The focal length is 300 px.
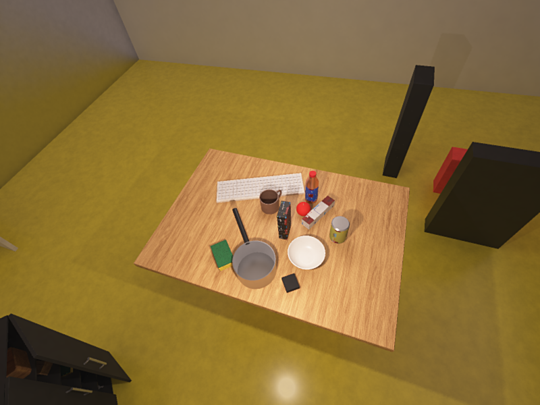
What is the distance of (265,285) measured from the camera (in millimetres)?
1170

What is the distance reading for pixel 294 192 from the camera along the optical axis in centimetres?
144.3

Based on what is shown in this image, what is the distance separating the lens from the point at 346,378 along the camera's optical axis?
173.3 centimetres

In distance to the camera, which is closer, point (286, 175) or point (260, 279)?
point (260, 279)

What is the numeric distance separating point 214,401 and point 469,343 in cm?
155.9

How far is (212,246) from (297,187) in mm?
495

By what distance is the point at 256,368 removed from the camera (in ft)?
5.899

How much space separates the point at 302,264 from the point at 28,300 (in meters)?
2.194

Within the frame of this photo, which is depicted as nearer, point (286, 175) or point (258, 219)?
point (258, 219)

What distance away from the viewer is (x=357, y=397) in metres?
1.672

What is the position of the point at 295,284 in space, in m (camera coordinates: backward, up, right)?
(-1.155, -0.321, 0.102)

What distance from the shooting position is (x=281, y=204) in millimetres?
1200

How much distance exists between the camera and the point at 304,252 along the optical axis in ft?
4.113

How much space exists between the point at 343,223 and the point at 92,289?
6.484 feet

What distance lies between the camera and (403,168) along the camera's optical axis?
2672mm

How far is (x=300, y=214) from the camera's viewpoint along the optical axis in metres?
1.340

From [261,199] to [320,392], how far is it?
3.921ft

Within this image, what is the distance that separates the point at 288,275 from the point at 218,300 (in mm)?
1067

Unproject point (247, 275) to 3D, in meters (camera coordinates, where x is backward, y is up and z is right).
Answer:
(-1.211, -0.300, -0.093)

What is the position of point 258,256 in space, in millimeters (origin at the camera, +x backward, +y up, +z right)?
(-1260, -229, -48)

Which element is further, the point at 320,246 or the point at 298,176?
the point at 298,176
